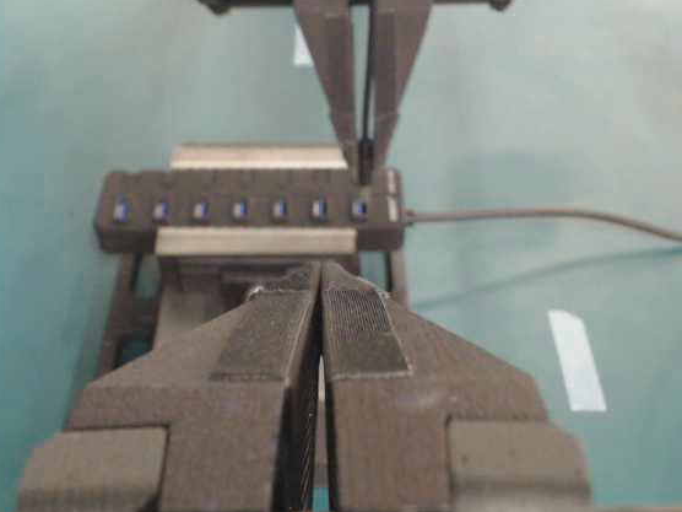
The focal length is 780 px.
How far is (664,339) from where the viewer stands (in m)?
0.422

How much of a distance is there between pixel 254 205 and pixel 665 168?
0.278 metres

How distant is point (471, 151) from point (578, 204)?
0.078 meters

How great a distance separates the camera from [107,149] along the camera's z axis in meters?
0.516

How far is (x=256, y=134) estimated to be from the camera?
0.527 metres

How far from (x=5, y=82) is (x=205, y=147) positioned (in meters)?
0.206

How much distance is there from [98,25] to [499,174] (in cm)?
33.6

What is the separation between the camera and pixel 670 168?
1.673 feet

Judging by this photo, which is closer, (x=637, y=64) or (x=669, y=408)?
(x=669, y=408)

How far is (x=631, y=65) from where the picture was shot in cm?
58.3

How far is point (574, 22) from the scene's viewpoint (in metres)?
0.620

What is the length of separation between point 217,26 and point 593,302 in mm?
359

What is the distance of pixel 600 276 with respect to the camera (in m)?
0.450

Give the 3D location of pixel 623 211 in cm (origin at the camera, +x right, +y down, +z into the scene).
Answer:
(17.6, -2.8, 48.5)

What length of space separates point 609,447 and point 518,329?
0.078m

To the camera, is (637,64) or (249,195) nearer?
(249,195)

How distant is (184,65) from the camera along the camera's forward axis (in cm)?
57.6

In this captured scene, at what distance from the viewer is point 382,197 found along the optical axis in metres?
0.417

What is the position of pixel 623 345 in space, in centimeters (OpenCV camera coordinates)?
(15.2, 4.8, 41.9)

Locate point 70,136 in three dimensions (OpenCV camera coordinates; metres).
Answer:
(-0.182, -0.080, 0.523)

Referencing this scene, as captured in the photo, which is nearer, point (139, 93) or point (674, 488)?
point (674, 488)
